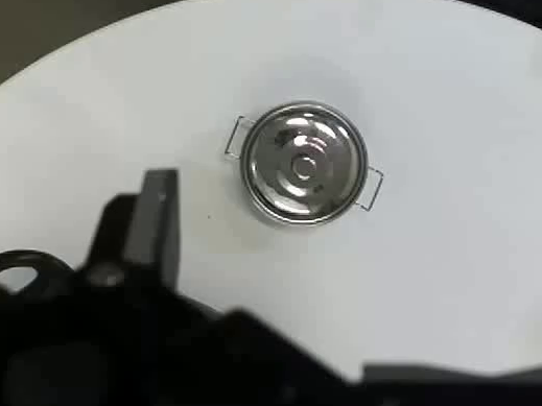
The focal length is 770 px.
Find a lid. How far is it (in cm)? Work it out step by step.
Pixel: (304, 149)
Opposite edges: (242, 170), (366, 155)
Apparent span = √((366 - 242)² + (170 - 155)²) = 125 px
Physical span ≈ 9.8 cm
Distance = focal length · physical span / apparent span = 770 · 9.8 / 125 = 60.4 cm
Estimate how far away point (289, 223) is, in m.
0.61
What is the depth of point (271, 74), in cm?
63.4
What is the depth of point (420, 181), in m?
0.64
